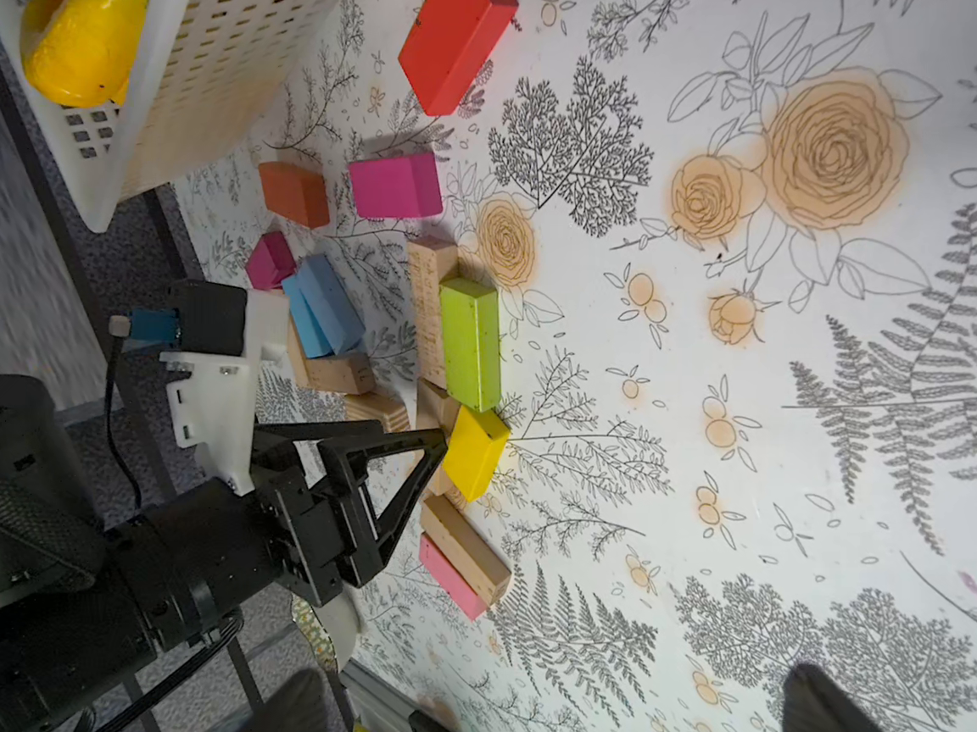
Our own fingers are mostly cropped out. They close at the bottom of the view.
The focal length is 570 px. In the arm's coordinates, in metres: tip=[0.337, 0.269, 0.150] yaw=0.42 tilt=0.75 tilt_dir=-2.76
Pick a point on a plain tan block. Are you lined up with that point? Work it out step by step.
Plain tan block: pixel (453, 535)
Spot straight below the gripper: (843, 401)
Error right in the picture: about -0.204 m
Error up in the picture: about -0.161 m
Picture right, in the arm's axes = (cos(yaw), sin(yaw)) = (cos(0.42), sin(0.42)) = (0.913, 0.408)
Picture up, in the arm's axes = (-sin(yaw), cos(yaw)) = (-0.408, 0.913)
Move = error right * picture right + error up * picture up = -0.204 * (0.913, 0.408) + (-0.161) * (-0.408, 0.913) = (-0.121, -0.230) m
New position = tip + move = (0.337, 0.269) + (-0.121, -0.230) = (0.216, 0.039) m
Length of the move = sqrt((-0.121)^2 + (-0.230)^2) = 0.260 m
Lined up (within 0.02 m)? 0.260 >= 0.02, so no
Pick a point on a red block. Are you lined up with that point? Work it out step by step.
Red block: pixel (470, 5)
Spot straight below the gripper: (843, 401)
Error right in the picture: about -0.154 m
Error up in the picture: about 0.113 m
Picture right, in the arm's axes = (cos(yaw), sin(yaw)) = (cos(0.42), sin(0.42)) = (0.913, 0.408)
Picture up, in the arm's axes = (-sin(yaw), cos(yaw)) = (-0.408, 0.913)
Move = error right * picture right + error up * picture up = -0.154 * (0.913, 0.408) + 0.113 * (-0.408, 0.913) = (-0.187, 0.040) m
New position = tip + move = (0.337, 0.269) + (-0.187, 0.040) = (0.150, 0.309) m
Length of the move = sqrt((-0.187)^2 + 0.040^2) = 0.191 m
Lined up (within 0.02 m)? 0.191 >= 0.02, so no
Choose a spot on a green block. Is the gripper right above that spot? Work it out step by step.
Green block: pixel (470, 309)
Spot straight below the gripper: (843, 401)
Error right in the picture: about -0.168 m
Error up in the picture: about -0.006 m (as if seen from straight overhead; perspective puts the point's pixel above the landing spot)
Picture right, in the arm's axes = (cos(yaw), sin(yaw)) = (cos(0.42), sin(0.42)) = (0.913, 0.408)
Picture up, in the arm's axes = (-sin(yaw), cos(yaw)) = (-0.408, 0.913)
Move = error right * picture right + error up * picture up = -0.168 * (0.913, 0.408) + (-0.006) * (-0.408, 0.913) = (-0.151, -0.074) m
New position = tip + move = (0.337, 0.269) + (-0.151, -0.074) = (0.186, 0.195) m
Length of the move = sqrt((-0.151)^2 + (-0.074)^2) = 0.168 m
Lined up (within 0.02 m)? 0.168 >= 0.02, so no
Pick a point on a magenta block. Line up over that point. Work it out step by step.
Magenta block: pixel (397, 185)
Spot straight below the gripper: (843, 401)
Error right in the picture: about -0.218 m
Error up in the picture: about 0.044 m
Picture right, in the arm's axes = (cos(yaw), sin(yaw)) = (cos(0.42), sin(0.42)) = (0.913, 0.408)
Picture up, in the arm's axes = (-sin(yaw), cos(yaw)) = (-0.408, 0.913)
Move = error right * picture right + error up * picture up = -0.218 * (0.913, 0.408) + 0.044 * (-0.408, 0.913) = (-0.217, -0.049) m
New position = tip + move = (0.337, 0.269) + (-0.217, -0.049) = (0.120, 0.220) m
Length of the move = sqrt((-0.217)^2 + (-0.049)^2) = 0.222 m
Lined up before the move (within 0.02 m)? 0.222 >= 0.02, so no
